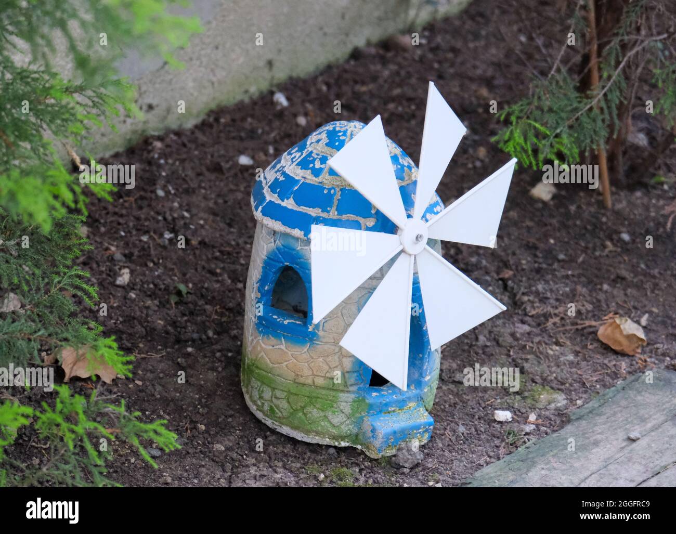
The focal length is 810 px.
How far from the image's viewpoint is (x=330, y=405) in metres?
3.94

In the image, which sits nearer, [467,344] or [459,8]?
[467,344]

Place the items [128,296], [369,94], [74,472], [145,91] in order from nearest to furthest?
[74,472], [128,296], [145,91], [369,94]

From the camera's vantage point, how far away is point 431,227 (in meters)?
3.71

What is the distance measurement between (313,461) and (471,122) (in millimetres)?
3694

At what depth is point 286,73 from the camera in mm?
6789

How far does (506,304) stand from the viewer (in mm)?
5285

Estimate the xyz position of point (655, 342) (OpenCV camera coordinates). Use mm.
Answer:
(1955, 463, 4977)

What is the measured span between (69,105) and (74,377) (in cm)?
143

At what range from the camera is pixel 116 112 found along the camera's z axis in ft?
10.9

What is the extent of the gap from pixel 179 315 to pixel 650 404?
8.96 feet

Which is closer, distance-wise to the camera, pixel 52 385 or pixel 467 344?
pixel 52 385

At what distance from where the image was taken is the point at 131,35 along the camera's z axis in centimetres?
264

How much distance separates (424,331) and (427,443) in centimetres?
66

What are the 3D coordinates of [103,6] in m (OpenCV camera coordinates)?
(-0.78, -0.87, 2.70)

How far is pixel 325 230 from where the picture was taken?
345 cm

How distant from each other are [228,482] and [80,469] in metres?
0.69

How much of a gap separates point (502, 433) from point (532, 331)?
971mm

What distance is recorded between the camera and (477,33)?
7.86 meters

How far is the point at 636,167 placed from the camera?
6289mm

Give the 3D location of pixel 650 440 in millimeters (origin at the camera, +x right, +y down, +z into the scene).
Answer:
(1573, 872, 4078)

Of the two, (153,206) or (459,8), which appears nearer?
(153,206)

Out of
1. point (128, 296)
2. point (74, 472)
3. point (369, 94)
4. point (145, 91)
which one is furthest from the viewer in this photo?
point (369, 94)
